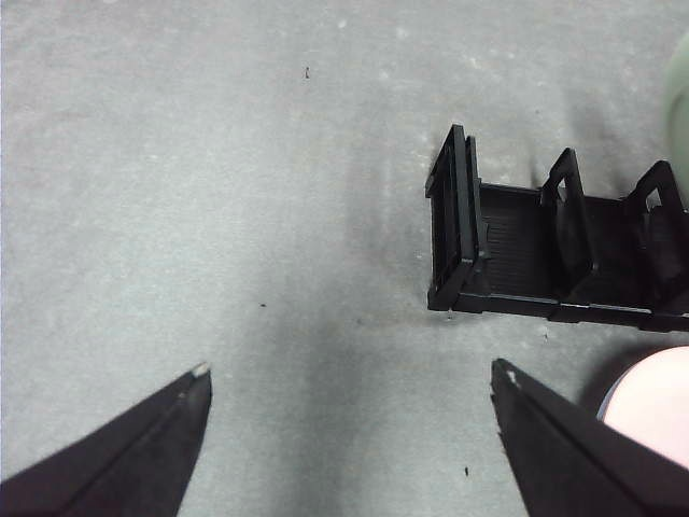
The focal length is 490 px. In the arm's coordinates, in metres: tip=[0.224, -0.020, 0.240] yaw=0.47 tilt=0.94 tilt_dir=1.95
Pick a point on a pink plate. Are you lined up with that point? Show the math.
Pink plate: at (650, 403)
Going straight down, the gripper lands at: (313, 496)
Offset right in the picture ≈ 0.242 m
Offset up in the picture ≈ 0.063 m
Picture right, in the arm's axes = (cos(yaw), sin(yaw)) = (cos(0.47), sin(0.47)) = (0.892, 0.453)
Picture up, in the arm's axes = (-sin(yaw), cos(yaw)) = (-0.453, 0.892)
Move = offset right × picture right + offset up × picture up = 0.242 × (0.892, 0.453) + 0.063 × (-0.453, 0.892) = (0.187, 0.166) m
New position = tip + move = (0.224, -0.020) + (0.187, 0.166) = (0.411, 0.146) m
Length of the move = √(0.187² + 0.166²) = 0.250 m
Lined up (within 0.02 m)? 0.250 ≥ 0.02, so no
